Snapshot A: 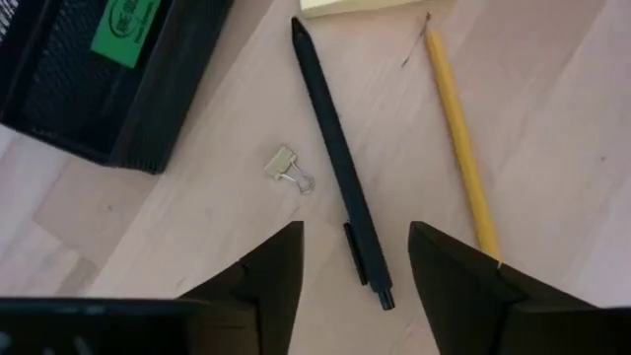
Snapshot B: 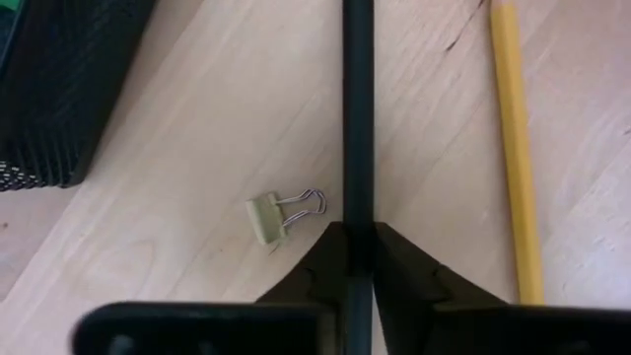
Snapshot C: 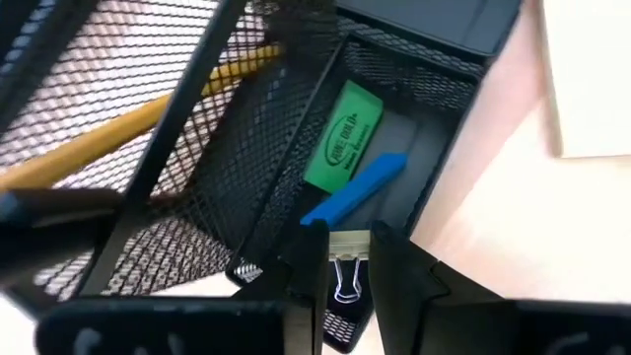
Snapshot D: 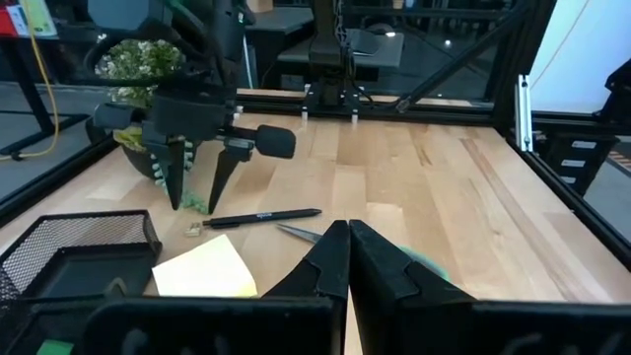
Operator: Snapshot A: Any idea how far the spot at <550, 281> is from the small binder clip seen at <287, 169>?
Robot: 13.3 cm.
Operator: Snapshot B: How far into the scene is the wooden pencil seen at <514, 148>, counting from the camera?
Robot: 9.0 cm.
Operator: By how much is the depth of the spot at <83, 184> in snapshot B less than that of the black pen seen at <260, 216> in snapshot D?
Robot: 29.6 cm.
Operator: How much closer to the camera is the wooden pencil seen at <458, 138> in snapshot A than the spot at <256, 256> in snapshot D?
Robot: 19.6 cm.
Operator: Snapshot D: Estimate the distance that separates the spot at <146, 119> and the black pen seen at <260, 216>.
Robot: 16.5 cm.
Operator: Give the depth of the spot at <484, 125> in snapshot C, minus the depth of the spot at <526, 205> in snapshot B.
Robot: 4.8 cm.
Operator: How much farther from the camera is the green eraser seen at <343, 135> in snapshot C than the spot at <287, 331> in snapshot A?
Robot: 6.1 cm.
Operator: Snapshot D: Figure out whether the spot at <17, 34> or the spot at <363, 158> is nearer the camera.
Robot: The spot at <363, 158>.
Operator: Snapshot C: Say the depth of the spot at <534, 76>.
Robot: 13.7 cm.
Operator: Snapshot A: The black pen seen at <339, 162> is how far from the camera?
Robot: 15.0 cm.
